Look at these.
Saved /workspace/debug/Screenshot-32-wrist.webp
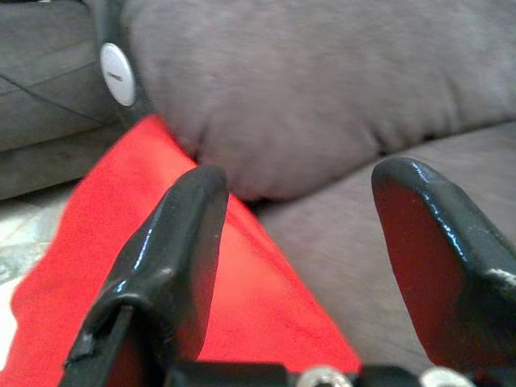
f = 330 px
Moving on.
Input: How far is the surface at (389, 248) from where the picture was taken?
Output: 9.3 cm
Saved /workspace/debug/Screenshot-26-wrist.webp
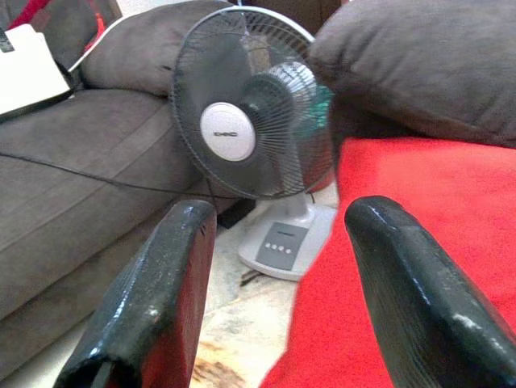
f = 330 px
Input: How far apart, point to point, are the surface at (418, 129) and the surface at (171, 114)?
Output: 51.1 cm
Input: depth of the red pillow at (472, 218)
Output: 24.3 cm
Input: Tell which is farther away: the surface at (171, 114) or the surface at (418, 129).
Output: the surface at (171, 114)
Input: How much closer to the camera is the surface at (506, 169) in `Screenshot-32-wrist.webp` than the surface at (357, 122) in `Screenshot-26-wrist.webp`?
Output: 11.4 cm
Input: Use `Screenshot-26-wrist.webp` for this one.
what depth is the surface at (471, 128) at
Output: 26.7 cm
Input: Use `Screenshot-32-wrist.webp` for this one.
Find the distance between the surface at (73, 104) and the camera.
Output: 71.0 cm
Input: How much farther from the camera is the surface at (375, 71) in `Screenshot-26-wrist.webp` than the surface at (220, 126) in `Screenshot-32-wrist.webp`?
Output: 7.2 cm
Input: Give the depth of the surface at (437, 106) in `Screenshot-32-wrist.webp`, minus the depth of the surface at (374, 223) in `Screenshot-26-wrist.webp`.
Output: 20.7 cm
